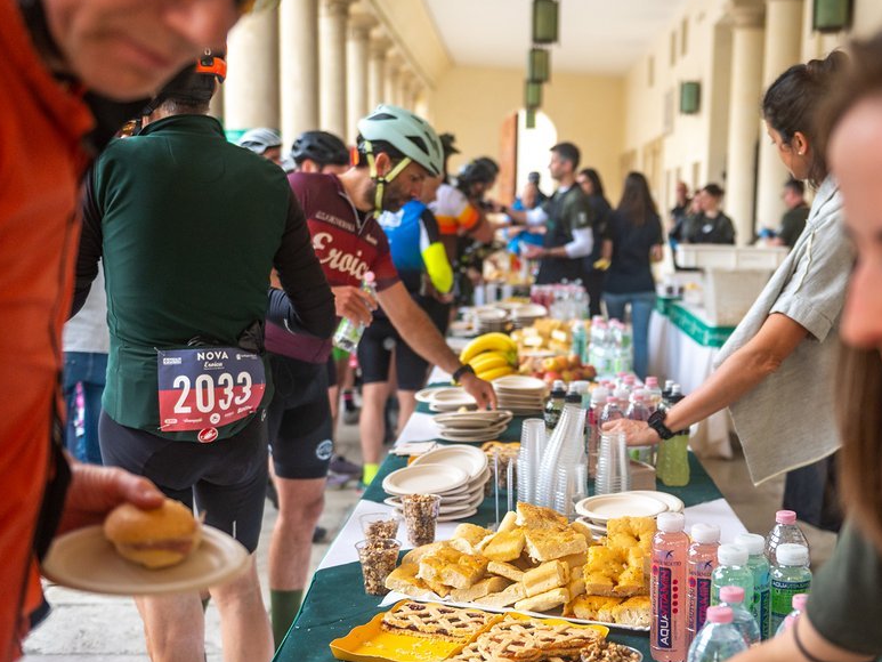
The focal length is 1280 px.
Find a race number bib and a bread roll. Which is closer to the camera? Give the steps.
Race number bib: at (207, 389), depth ≈ 246.6 cm
Bread roll: at (153, 533), depth ≈ 143.5 cm
Comparison: 143.5 < 246.6
Answer: bread roll
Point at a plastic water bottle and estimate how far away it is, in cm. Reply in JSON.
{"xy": [669, 589], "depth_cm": 198.6}
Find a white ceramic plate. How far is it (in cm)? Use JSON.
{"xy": [131, 578], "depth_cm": 141.0}
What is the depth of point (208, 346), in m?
2.47
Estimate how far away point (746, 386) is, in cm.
272.4
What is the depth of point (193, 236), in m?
2.44
